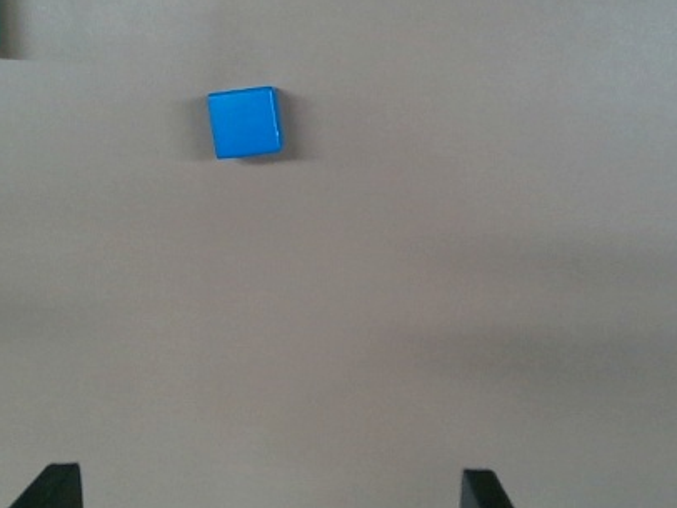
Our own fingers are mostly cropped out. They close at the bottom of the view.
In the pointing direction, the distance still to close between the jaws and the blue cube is 33.9 centimetres.
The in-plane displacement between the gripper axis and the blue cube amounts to 4.3 centimetres left and 11.7 centimetres up.
